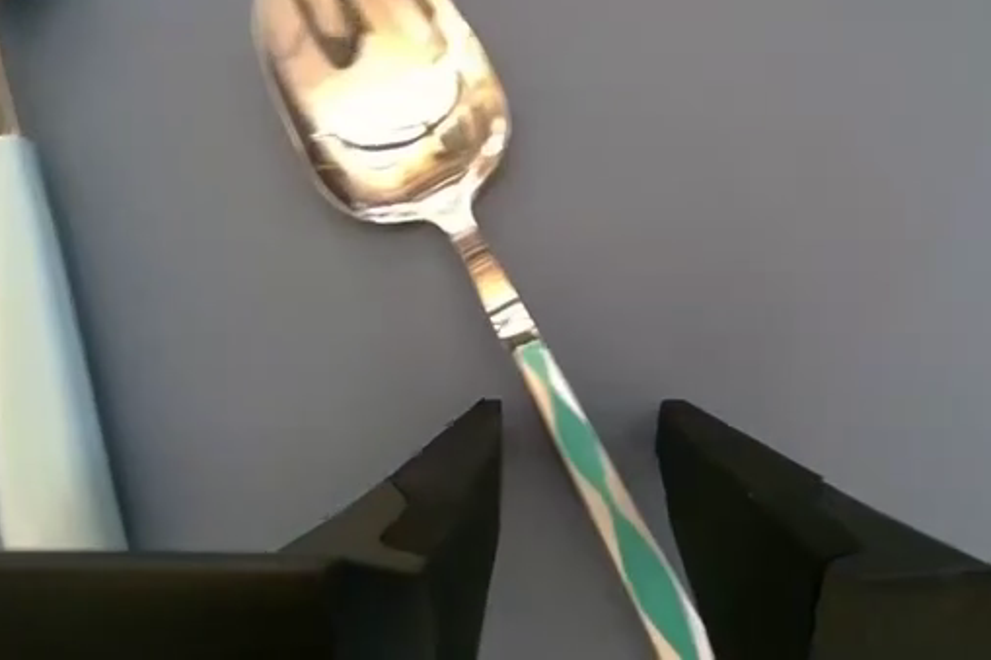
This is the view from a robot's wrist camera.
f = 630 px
Would nudging the silver spoon at (x=390, y=96) rightward in the camera's view give it more room from the pale-blue-handled utensil at (x=30, y=351)?
yes
Suppose someone nudged the pale-blue-handled utensil at (x=30, y=351) closer to the gripper. In the camera's view, would it shift left or right?
right
Were the photo printed and hung upside down on a wall, which of the pale-blue-handled utensil at (x=30, y=351) or the silver spoon at (x=390, y=96) would be seen nearer the ceiling?
the pale-blue-handled utensil
After turning the picture upside down, would the silver spoon at (x=390, y=96) end up nearer the bottom edge than the pale-blue-handled utensil at (x=30, y=351)?
yes
